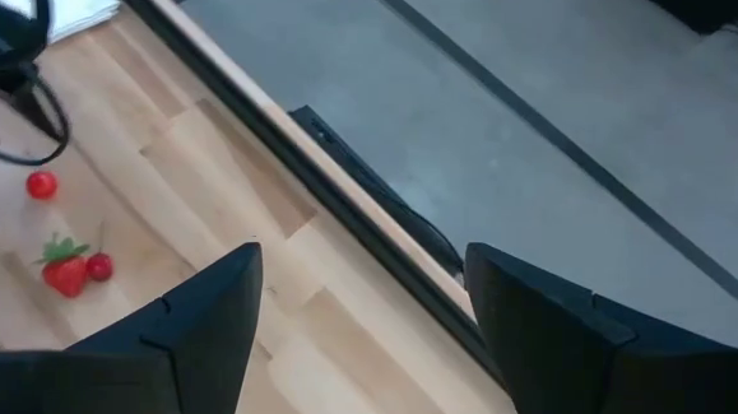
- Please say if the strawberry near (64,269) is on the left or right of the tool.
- left
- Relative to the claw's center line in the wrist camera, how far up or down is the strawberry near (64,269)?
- down 11.8 centimeters
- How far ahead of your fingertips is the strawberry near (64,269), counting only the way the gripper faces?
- 18.6 centimeters
